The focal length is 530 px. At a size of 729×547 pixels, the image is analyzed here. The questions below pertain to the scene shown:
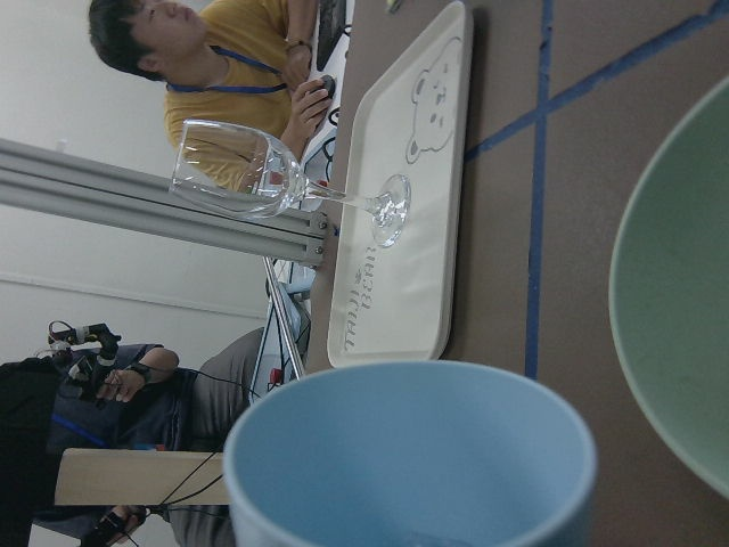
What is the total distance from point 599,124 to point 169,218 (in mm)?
463

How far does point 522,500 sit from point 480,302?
20.6 cm

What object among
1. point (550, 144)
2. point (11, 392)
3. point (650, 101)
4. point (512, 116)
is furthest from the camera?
point (11, 392)

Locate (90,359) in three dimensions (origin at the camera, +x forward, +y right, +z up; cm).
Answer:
(120.5, -62.5, -18.9)

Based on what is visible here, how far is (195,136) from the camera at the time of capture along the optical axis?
41.3 cm

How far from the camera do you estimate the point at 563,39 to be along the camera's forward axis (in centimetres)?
32.2

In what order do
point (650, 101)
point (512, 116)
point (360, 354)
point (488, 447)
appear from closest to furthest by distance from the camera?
point (488, 447) → point (650, 101) → point (512, 116) → point (360, 354)

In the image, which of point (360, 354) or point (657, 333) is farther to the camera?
point (360, 354)

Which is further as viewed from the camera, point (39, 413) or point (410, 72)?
point (39, 413)

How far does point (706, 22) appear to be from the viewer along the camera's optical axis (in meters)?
0.234

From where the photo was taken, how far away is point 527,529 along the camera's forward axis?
0.492 feet

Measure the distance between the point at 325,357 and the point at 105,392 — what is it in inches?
35.86

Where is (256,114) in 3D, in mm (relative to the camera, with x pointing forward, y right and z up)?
(1439, -294, 440)

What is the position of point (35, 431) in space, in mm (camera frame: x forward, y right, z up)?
(1028, -641, -302)

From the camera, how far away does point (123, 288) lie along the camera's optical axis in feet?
7.591

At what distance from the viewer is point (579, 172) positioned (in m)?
0.289

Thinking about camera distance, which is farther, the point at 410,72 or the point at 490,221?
the point at 410,72

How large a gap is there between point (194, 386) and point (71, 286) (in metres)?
1.064

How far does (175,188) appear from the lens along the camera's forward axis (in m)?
0.423

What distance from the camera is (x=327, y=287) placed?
0.632 meters

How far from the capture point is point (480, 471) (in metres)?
0.163

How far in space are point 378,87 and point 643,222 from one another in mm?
438

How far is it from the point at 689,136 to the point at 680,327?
0.064m
